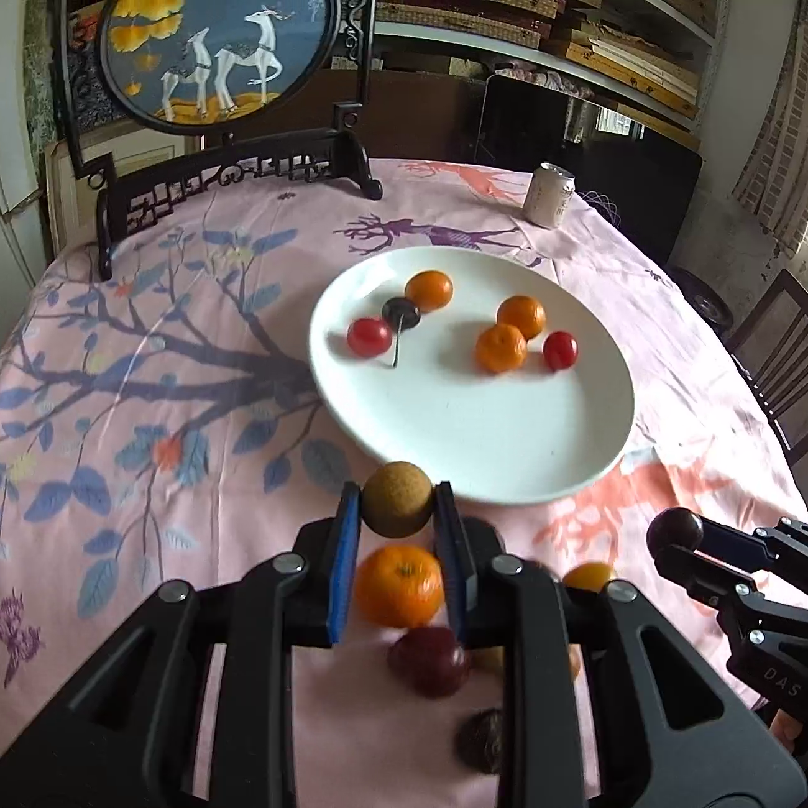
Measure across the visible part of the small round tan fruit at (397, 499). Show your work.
Actual size ≈ 2.6 cm
Endpoints: (397, 461), (397, 538)
Size in pixels = 538 − 461 = 77 px
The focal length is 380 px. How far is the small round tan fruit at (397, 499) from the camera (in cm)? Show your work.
Depth = focal length × actual size ÷ size in pixels = 380 × 2.6 ÷ 77 = 12.8 cm
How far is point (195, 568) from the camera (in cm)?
17.9
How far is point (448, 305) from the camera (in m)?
0.33
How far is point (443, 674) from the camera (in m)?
0.14
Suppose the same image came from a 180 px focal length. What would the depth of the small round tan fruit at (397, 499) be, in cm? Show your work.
Depth = focal length × actual size ÷ size in pixels = 180 × 2.6 ÷ 77 = 6.1 cm
